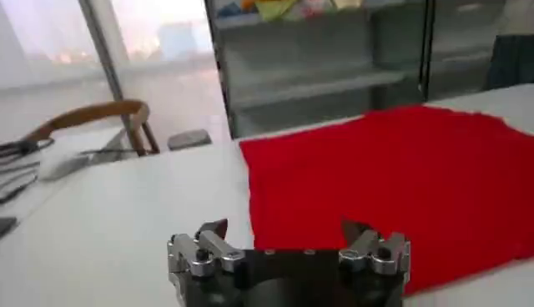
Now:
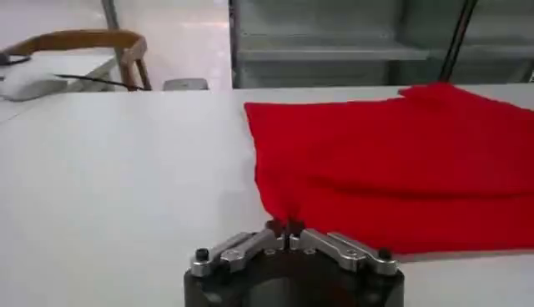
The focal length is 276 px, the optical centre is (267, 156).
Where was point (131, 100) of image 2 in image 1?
[141, 162]
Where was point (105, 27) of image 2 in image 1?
[111, 99]
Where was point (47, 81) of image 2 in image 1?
[74, 160]
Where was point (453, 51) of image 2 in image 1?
[424, 68]
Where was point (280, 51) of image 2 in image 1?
[269, 95]
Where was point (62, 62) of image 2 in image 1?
[80, 139]
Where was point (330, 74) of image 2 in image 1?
[320, 106]
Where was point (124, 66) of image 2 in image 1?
[132, 131]
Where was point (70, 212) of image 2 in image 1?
[110, 264]
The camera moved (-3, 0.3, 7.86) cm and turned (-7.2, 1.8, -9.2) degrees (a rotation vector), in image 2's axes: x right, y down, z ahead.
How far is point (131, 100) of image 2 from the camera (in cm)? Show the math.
Same point in image 1: (141, 162)
Lens distortion: small
Corrected for the turn = (141, 162) rotated by (7.2, -1.8, 9.2) degrees = (133, 106)
Parallax in y = 106 − 100 = 6 px, too small to triangulate
Depth ≈ 51.2 cm
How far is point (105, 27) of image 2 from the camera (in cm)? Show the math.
Same point in image 1: (111, 99)
Lens distortion: small
Corrected for the turn = (111, 99) rotated by (7.2, -1.8, 9.2) degrees = (107, 34)
Parallax in y = 34 − 27 = 7 px, too small to triangulate
Depth ≈ 160.2 cm
